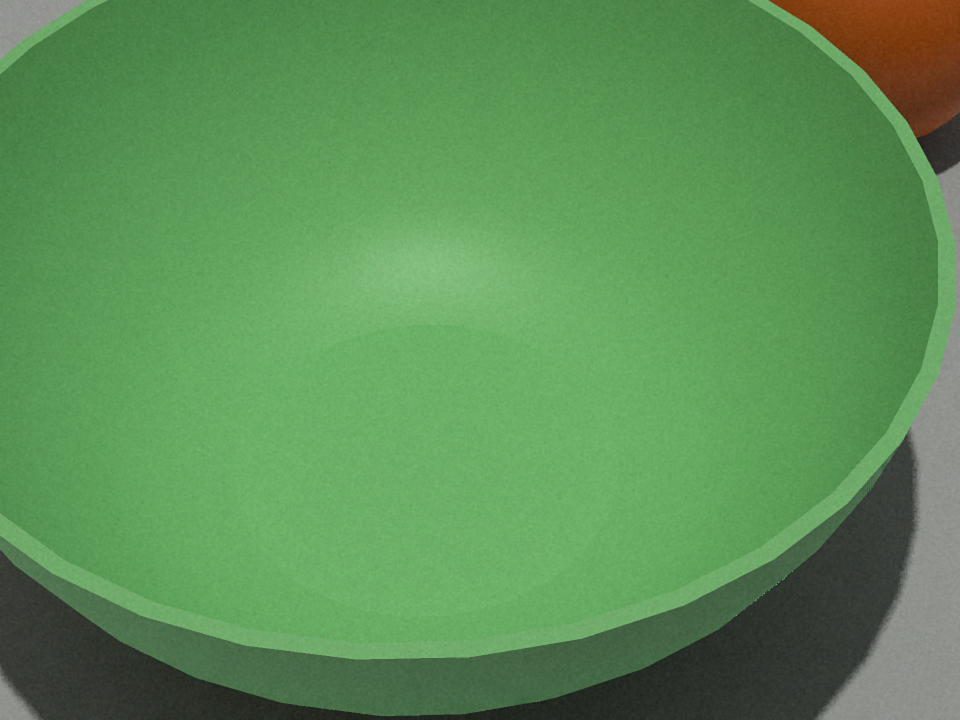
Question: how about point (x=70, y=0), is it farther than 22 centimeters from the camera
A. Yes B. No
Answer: A

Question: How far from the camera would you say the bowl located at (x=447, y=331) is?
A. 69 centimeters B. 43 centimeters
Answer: B

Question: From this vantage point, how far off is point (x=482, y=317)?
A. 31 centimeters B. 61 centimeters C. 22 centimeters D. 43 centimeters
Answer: D

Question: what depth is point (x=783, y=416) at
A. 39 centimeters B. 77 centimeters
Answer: A

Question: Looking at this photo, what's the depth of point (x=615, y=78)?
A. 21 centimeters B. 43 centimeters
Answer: B

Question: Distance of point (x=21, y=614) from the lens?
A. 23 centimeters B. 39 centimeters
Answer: B

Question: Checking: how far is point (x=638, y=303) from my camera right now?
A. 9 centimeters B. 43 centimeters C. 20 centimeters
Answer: B

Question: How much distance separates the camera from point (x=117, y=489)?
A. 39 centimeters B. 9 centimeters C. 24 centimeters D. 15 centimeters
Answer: A

